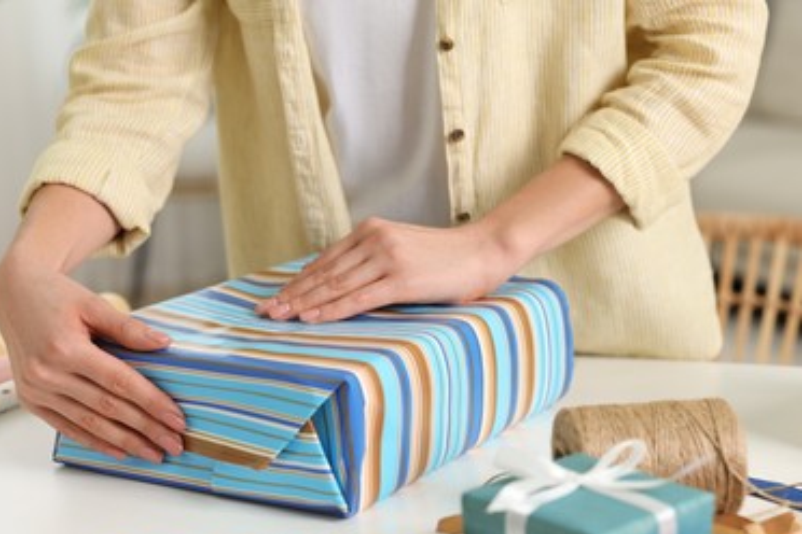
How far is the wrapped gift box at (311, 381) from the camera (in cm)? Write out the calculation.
Opposite edges: (105, 349), (569, 388)
Real span ≈ 30.6 cm
Apparent span = √((569 - 105)² + (388 - 349)²) = 466 px
Focal length ≈ 1420 px
Distance = focal length × real span / apparent span = 1420 × 30.6 / 466 = 93.2 cm
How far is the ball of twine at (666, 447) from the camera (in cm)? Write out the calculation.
Opposite edges: (551, 452), (746, 452)
Real span ≈ 11.4 cm
Apparent span = 746 - 551 = 195 px
Distance = focal length × real span / apparent span = 1420 × 11.4 / 195 = 83.0 cm
